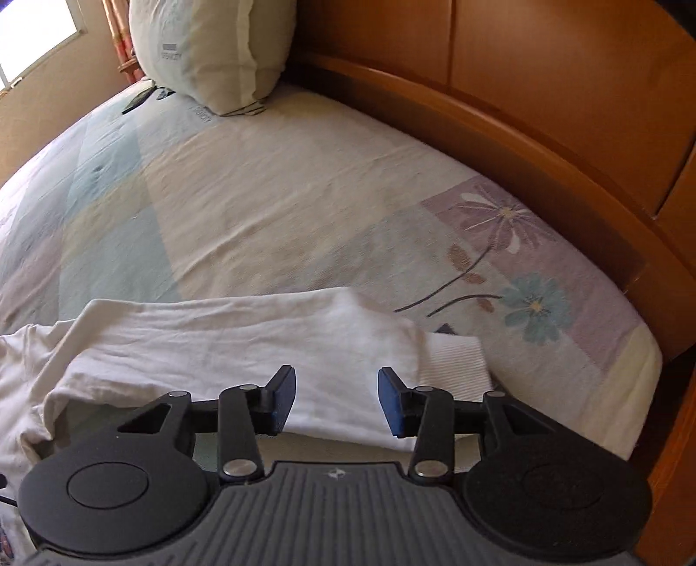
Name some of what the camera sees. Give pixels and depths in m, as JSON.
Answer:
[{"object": "patchwork bedspread", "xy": [270, 183], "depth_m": 0.336}, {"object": "pale pillow", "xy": [205, 52], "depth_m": 0.371}]

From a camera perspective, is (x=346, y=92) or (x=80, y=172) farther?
(x=80, y=172)

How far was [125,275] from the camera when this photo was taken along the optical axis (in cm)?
29.9

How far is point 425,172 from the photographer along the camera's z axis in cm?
31.6

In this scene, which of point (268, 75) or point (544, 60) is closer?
point (544, 60)

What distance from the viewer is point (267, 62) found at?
1.321 feet

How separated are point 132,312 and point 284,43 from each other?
0.457 meters

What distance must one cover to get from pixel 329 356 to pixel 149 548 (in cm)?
18.3

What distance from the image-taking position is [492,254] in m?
0.249

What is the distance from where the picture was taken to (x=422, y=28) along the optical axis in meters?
0.259

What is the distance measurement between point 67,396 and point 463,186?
0.435 m

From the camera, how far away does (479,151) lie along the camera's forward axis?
0.966 ft

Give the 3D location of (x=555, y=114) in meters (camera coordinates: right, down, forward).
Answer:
(0.191, -0.162, 0.201)

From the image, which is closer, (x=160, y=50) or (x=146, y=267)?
(x=146, y=267)

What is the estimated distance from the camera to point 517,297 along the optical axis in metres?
0.225

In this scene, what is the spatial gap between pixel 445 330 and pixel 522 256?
0.341 ft

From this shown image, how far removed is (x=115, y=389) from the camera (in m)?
0.209

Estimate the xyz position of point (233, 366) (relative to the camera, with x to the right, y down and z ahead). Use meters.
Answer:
(-0.075, 0.048, 0.225)
